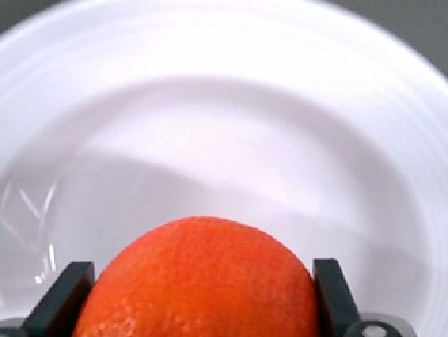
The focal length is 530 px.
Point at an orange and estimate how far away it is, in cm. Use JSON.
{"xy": [196, 334], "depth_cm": 11.4}
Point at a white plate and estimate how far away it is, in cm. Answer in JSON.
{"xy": [141, 106], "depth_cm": 18.2}
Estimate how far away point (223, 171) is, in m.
0.20
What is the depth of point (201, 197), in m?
0.20
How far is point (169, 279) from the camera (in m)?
0.12
